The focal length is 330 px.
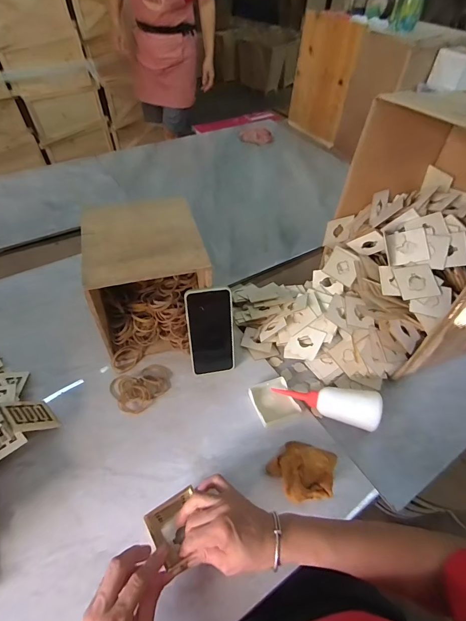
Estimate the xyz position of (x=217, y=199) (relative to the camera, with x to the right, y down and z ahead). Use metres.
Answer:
(-0.052, -0.354, 1.074)

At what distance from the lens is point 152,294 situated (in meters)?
0.63

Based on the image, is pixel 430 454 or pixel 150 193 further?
pixel 150 193

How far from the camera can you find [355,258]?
64.8cm

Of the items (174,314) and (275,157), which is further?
(275,157)

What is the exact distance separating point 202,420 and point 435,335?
40.9 centimetres

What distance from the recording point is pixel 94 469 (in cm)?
50.6

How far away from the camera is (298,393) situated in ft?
1.93

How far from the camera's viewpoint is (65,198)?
101.6 cm

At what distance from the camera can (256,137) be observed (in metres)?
1.36

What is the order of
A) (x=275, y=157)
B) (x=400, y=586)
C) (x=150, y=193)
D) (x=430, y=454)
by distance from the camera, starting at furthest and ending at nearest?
(x=275, y=157) → (x=150, y=193) → (x=430, y=454) → (x=400, y=586)

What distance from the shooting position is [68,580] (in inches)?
16.15

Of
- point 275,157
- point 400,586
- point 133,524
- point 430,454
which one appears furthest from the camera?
point 275,157

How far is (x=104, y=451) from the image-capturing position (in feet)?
1.72

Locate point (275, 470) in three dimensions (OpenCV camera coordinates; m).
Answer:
(0.065, 0.246, 0.500)

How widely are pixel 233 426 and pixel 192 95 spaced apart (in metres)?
2.08

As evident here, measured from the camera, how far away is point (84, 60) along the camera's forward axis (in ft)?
6.32

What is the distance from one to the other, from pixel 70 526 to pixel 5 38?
2248mm

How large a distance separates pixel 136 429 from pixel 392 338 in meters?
0.49

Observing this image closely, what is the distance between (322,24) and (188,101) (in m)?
1.01

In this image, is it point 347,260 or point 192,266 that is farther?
point 347,260

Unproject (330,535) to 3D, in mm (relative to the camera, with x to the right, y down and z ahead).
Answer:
(106, 247, 354)

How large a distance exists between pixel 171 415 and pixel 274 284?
401 millimetres
